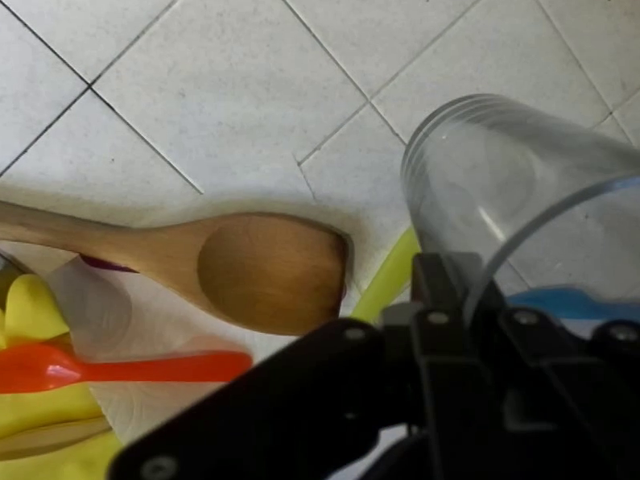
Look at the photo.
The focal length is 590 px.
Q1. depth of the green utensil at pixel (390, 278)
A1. 0.373 meters.

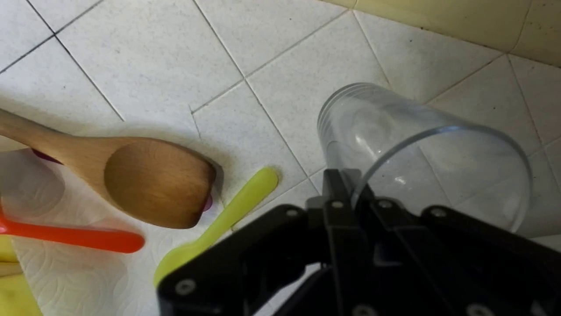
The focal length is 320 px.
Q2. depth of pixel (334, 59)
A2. 0.283 meters.

